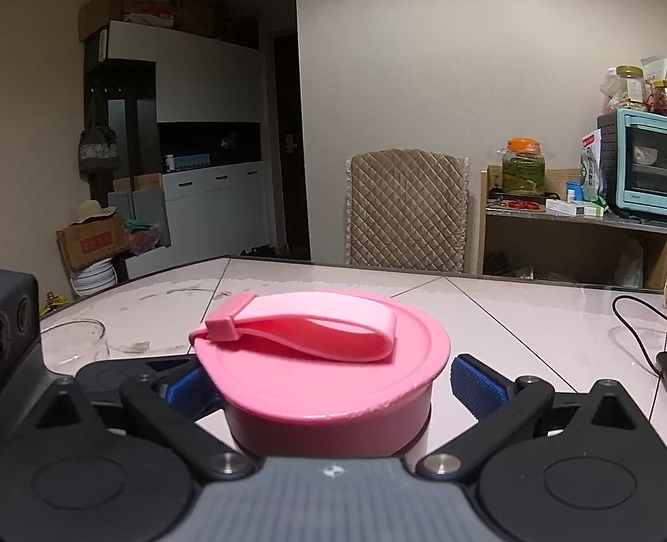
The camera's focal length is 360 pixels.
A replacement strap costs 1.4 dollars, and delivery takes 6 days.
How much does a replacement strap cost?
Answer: A replacement strap costs 1.4 dollars.
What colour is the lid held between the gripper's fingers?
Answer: Pink
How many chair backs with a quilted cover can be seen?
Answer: There is one quilted chair back.
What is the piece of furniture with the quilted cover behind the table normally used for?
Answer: It is normally used for sitting on.
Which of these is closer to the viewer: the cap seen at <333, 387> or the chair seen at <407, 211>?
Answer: The cap
